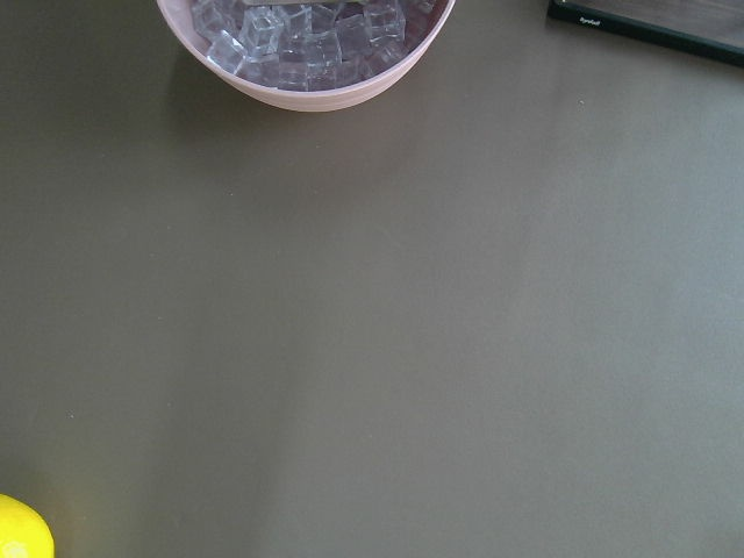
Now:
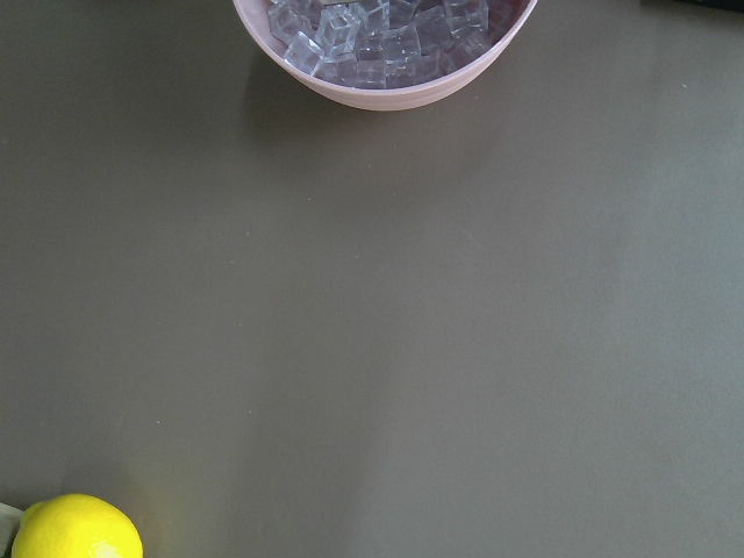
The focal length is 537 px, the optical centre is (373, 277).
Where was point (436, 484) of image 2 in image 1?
[352, 470]
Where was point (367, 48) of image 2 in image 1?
[290, 50]
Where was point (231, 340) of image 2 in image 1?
[151, 333]
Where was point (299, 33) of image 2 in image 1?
[222, 31]
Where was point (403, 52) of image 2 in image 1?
[324, 57]
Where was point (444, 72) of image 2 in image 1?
[363, 78]
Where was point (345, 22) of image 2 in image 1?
[269, 24]
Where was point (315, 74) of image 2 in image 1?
[238, 73]
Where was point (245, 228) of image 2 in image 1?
[167, 222]
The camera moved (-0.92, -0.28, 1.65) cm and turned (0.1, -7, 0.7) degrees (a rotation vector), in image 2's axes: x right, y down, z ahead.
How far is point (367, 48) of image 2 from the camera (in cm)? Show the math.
Same point in image 1: (290, 50)
Lens distortion: small
Without the rotation = (290, 50) rotated by (-0.1, 7, -0.7) degrees = (354, 54)
Parallax in x = 354 - 367 = -13 px
Pixels from centre = 354 - 373 = -19 px
Depth = (focal length * move right - pixels from centre * move ahead) / parallax = (537 * (-0.92) - (-19) * 1.65) / (-13) = (-494.04 - (-31.35)) / (-13) = -462.69 / (-13) = 35.6 cm
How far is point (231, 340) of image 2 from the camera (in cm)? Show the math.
Same point in image 1: (151, 333)
Lens distortion: small
Without the rotation = (151, 333) rotated by (-0.1, 7, -0.7) degrees = (225, 334)
Parallax in x = 225 - 231 = -6 px, too small to triangulate
Estimated depth ≈ 40.0 cm
